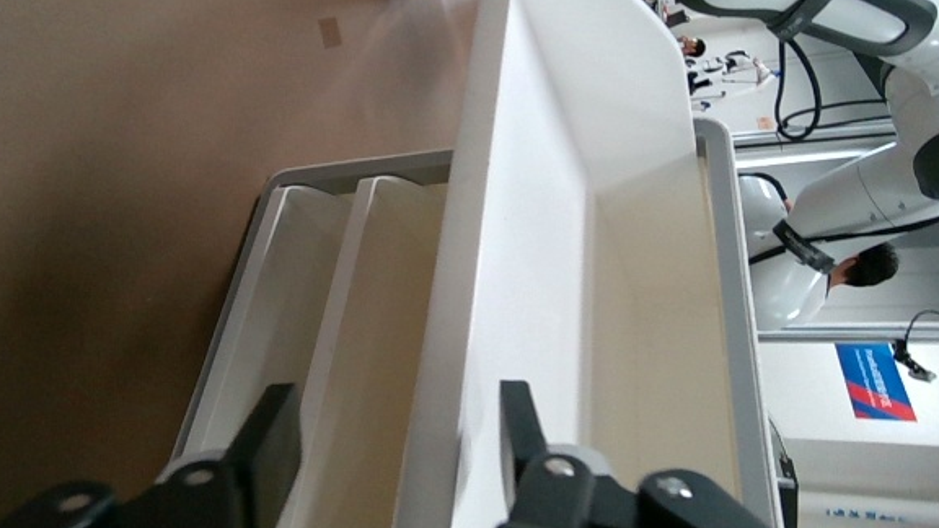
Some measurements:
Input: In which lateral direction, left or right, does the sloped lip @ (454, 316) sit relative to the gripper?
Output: right
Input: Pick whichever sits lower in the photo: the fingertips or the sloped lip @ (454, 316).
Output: the fingertips
